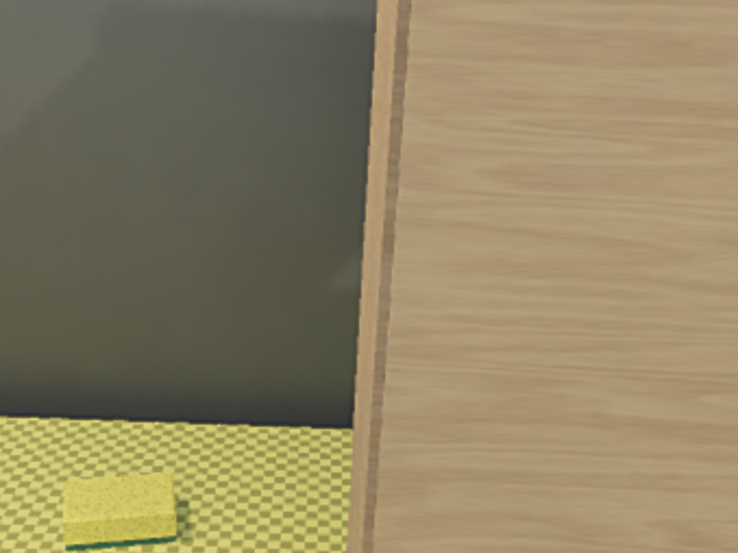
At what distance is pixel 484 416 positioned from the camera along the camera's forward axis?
373 mm

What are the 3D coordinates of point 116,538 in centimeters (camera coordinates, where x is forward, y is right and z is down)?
(85.2, -21.4, 22.2)

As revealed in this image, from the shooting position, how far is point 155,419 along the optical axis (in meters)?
1.083

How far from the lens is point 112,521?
2.768 feet

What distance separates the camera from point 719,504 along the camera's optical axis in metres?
0.389

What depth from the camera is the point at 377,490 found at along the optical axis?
1.265ft

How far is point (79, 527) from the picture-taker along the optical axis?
83.9cm

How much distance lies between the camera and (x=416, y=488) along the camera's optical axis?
1.264ft

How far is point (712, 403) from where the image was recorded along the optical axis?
1.220ft

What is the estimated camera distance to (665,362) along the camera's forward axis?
0.365 m
